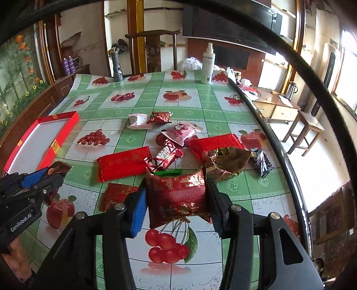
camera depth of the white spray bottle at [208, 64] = 445 millimetres.
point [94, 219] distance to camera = 65 millimetres.
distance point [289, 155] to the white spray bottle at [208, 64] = 1476 millimetres.
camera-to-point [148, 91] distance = 447 millimetres.
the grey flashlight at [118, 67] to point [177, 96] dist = 343 millimetres.
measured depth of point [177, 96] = 422 millimetres.
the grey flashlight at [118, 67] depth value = 503 millimetres.
